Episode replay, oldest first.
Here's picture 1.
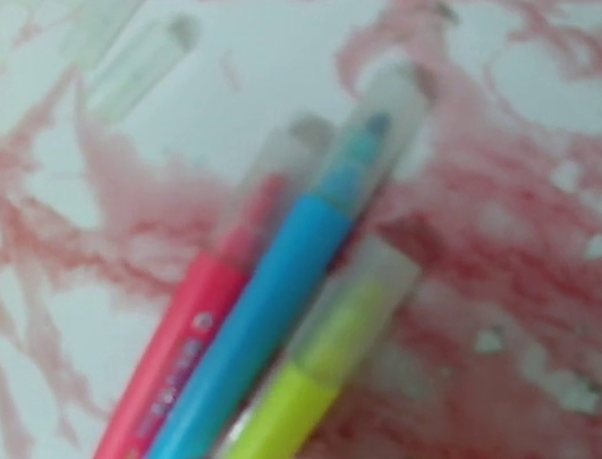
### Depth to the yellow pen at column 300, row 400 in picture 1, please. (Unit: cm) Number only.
10.6

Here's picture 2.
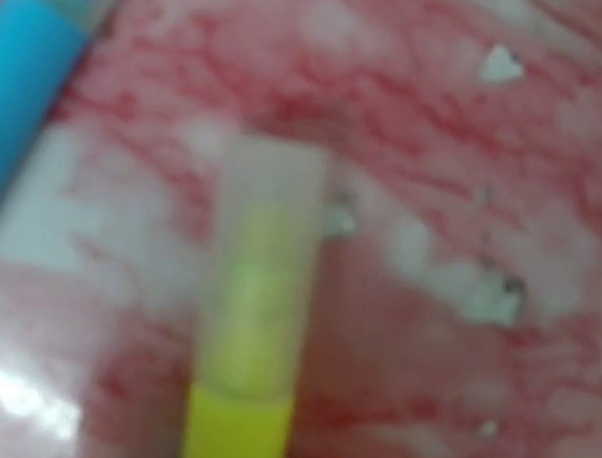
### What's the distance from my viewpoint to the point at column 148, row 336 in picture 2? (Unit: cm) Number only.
9.1

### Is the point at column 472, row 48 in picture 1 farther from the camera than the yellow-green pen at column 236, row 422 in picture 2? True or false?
True.

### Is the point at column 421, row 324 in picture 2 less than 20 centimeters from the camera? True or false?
True.

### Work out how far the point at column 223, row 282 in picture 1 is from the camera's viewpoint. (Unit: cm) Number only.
11.8

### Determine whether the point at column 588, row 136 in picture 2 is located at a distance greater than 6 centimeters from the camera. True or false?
True.

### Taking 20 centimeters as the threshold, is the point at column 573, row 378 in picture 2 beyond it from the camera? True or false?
False.

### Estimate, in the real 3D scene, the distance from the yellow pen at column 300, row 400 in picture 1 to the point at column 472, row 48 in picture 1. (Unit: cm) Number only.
10.0

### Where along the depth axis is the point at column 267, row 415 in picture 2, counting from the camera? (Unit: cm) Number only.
8.1

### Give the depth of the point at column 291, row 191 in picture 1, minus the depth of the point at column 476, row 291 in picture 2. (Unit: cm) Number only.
3.1

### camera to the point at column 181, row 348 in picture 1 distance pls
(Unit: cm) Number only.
11.9

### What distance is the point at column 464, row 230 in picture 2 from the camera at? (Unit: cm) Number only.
9.3

